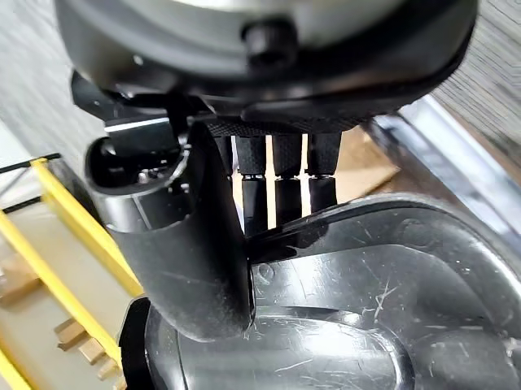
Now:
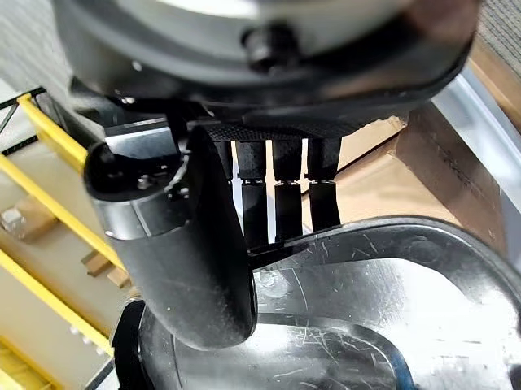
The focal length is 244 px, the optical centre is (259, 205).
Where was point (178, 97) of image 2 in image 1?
on the gripper
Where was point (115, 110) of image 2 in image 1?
on the gripper
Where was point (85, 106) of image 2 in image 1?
moved
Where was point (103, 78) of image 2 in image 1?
on the gripper
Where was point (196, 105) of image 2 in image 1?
on the gripper
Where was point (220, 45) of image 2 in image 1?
moved
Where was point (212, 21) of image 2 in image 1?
moved
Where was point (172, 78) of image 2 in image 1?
on the gripper
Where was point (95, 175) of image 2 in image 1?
on the gripper
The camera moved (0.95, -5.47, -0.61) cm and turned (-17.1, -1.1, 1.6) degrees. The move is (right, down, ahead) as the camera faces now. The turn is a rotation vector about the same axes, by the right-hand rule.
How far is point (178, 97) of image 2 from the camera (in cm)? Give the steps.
Match in image 1: it moves with the camera, so can't triangulate
Depth by eye ≈ 5.1 cm
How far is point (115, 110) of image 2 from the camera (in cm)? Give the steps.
Match in image 1: it moves with the camera, so can't triangulate
Depth by eye ≈ 5.4 cm
